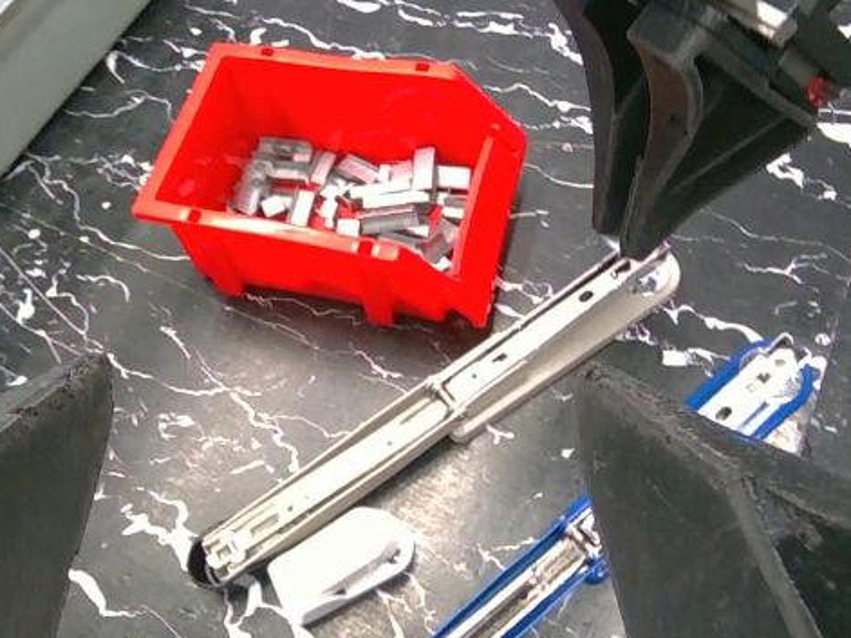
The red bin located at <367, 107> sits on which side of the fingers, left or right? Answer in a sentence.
With the gripper as reference, the red bin located at <367, 107> sits to the right.
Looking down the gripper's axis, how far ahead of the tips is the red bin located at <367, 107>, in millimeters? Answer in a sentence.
In the pointing direction, the distance still to close between the jaws and the red bin located at <367, 107> is 279 millimeters.
